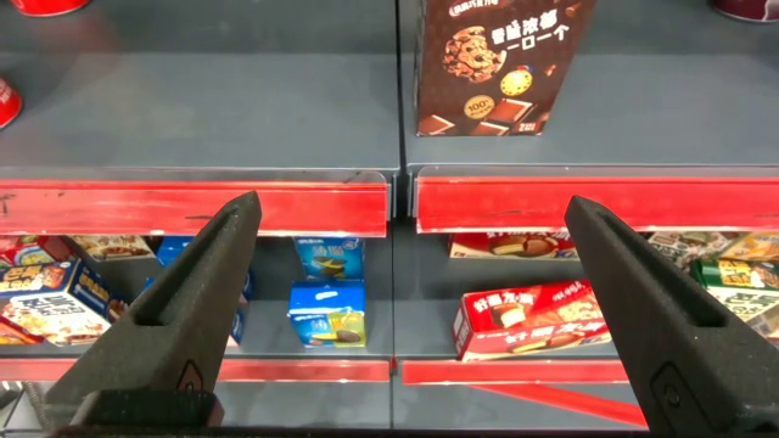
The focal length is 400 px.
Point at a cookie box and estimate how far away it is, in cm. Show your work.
Position in the image: (499, 61)
Endpoints: (416, 68), (567, 68)
Span in the image = 567 − 416 = 151 px
True span ≈ 9.2 cm
Depth = focal length × true span ÷ span in the image = 400 × 9.2 ÷ 151 = 24.4 cm
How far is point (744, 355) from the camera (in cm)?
6.9
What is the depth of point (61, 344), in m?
0.58
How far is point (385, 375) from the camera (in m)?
0.59
